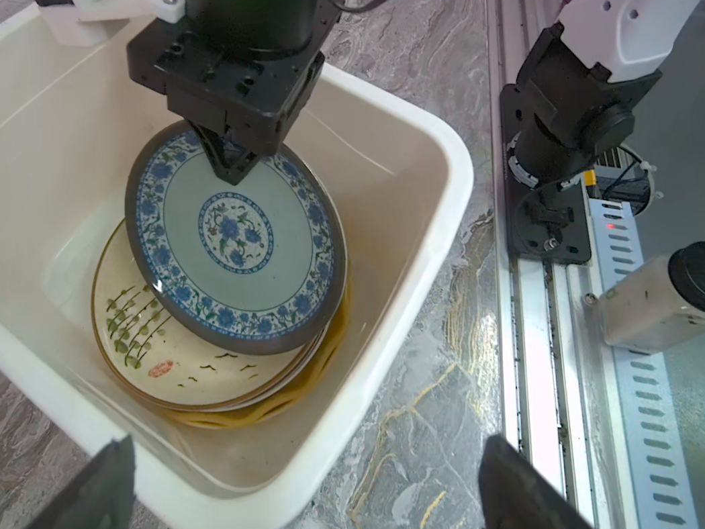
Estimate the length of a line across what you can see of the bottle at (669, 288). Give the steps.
Real size ≈ 5.6 cm
Edge pixels: (655, 258), (691, 336)
Size in pixels = √((691 - 655)² + (336 - 258)²) = 86 px
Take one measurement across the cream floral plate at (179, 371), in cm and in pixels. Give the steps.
Real size ≈ 15.3 cm
Edge pixels: (93, 287), (273, 392)
Size in pixels = √((273 - 93)² + (392 - 287)²) = 208 px
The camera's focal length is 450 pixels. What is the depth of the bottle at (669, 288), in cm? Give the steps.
Depth = focal length × real size / size in pixels = 450 × 5.6 / 86 = 29.3 cm
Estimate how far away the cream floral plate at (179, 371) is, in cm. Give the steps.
Depth = focal length × real size / size in pixels = 450 × 15.3 / 208 = 33.1 cm
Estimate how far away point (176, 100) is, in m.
0.182
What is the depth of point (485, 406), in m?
0.357
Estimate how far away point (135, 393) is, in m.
0.297
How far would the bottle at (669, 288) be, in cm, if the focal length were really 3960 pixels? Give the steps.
Depth = focal length × real size / size in pixels = 3960 × 5.6 / 86 = 257.9 cm
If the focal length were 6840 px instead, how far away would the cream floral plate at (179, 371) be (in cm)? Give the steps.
Depth = focal length × real size / size in pixels = 6840 × 15.3 / 208 = 503.1 cm
